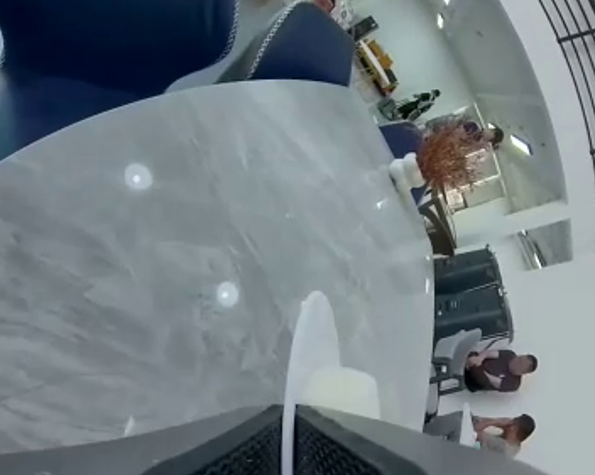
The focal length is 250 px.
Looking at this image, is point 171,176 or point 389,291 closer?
point 171,176

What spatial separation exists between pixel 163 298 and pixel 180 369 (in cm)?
5.2

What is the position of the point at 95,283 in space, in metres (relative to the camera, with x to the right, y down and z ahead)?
(-0.128, 0.024, 0.134)

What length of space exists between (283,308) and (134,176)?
180mm

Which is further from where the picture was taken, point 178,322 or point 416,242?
point 416,242

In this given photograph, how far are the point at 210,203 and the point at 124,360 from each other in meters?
0.149

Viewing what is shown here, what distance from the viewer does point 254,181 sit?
11.22 inches

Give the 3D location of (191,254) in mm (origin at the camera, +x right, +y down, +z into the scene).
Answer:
(-85, 12, 196)

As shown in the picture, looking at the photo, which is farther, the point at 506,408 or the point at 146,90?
the point at 506,408

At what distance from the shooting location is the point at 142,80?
1.503 ft

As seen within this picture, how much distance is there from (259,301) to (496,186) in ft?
20.040

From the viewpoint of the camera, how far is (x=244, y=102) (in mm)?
328

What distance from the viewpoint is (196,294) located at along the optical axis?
0.609ft

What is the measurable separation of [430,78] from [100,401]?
6753 millimetres

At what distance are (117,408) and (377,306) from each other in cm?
38.9

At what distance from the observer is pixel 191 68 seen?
464mm

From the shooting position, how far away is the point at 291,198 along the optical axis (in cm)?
32.7

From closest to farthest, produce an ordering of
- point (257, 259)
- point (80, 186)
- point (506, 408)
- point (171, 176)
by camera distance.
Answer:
point (80, 186) → point (171, 176) → point (257, 259) → point (506, 408)

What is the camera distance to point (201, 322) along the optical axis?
0.180m

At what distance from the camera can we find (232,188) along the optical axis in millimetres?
256

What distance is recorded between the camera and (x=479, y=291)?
2.900 metres

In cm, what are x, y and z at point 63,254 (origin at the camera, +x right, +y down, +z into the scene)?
(-14.4, 0.5, 12.5)

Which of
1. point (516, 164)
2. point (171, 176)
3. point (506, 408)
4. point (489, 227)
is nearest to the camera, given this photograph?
point (171, 176)
